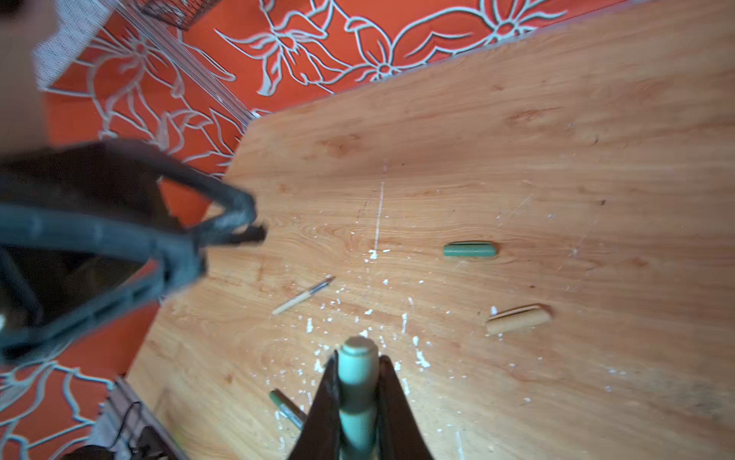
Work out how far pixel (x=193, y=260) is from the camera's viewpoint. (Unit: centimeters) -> About 9.6 cm.
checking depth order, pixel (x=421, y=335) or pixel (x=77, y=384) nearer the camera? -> Pixel (x=421, y=335).
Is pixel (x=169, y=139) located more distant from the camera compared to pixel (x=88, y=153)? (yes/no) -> Yes.
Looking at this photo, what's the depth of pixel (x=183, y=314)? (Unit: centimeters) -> About 57.5 cm.
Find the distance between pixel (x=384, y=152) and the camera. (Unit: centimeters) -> About 46.4 cm.
